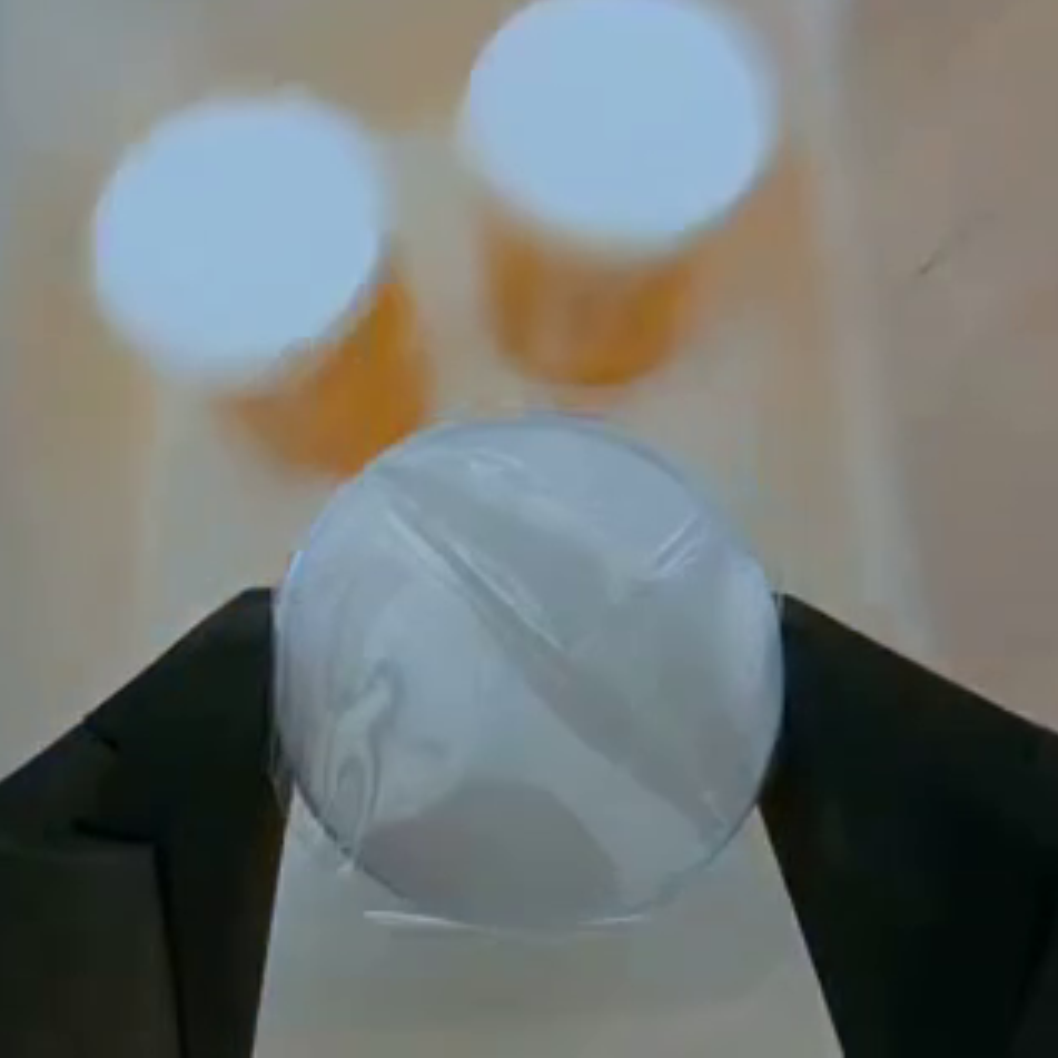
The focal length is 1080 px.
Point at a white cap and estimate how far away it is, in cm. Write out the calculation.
Location: (241, 201)
Endpoints: (95, 240), (385, 240)
Span in pixels = 385 - 95 = 290 px
Real span ~ 4.3 cm
Distance = focal length * real span / span in pixels = 1080 * 4.3 / 290 = 16.0 cm
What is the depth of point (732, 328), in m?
0.223
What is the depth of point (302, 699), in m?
0.092
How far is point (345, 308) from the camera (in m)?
0.153
